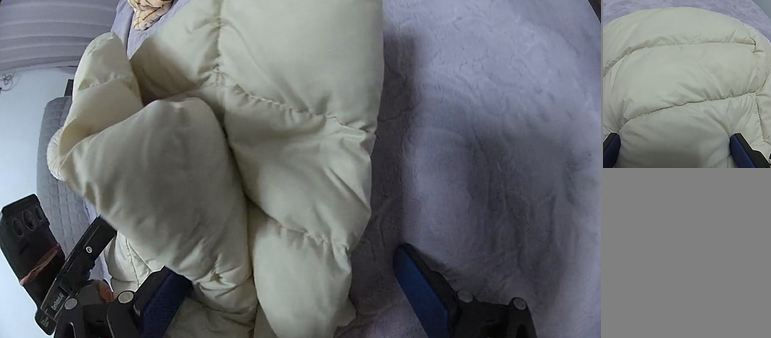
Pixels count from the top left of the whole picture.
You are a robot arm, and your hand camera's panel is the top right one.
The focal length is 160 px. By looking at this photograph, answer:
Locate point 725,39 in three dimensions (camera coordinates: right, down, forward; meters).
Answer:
(0.033, -0.039, 0.129)

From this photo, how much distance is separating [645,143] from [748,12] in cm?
44.4

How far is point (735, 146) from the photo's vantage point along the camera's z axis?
98 millimetres

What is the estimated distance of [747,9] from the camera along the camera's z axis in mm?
406

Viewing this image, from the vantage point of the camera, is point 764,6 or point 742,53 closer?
point 742,53

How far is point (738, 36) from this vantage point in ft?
0.44

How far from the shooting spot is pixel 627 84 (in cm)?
9.8

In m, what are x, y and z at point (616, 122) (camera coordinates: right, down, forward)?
(-0.051, 0.028, 0.103)

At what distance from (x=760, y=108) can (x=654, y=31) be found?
112mm

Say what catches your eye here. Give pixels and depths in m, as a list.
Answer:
- cream puffer jacket (687,84): 0.099 m

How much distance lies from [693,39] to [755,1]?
1.45 m

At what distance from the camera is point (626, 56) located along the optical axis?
11.0cm

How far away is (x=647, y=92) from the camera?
0.09 meters

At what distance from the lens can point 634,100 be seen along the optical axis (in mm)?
93

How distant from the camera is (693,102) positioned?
0.10 meters

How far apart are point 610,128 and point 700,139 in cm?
7.2

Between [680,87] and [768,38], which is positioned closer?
[680,87]

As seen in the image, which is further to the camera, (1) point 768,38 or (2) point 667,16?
(1) point 768,38
